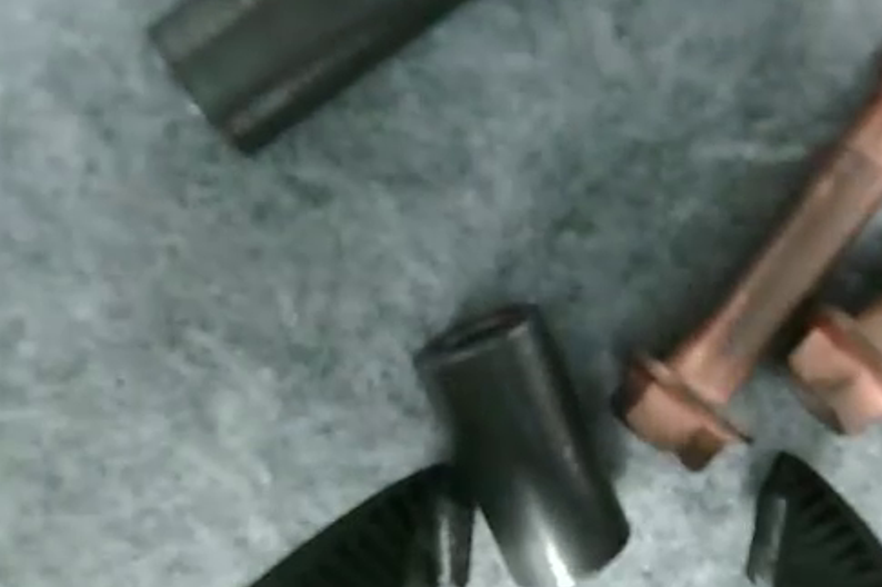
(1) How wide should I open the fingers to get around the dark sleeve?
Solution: 0.018 m
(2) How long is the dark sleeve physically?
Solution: 0.037 m
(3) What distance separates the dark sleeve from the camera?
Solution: 0.104 m
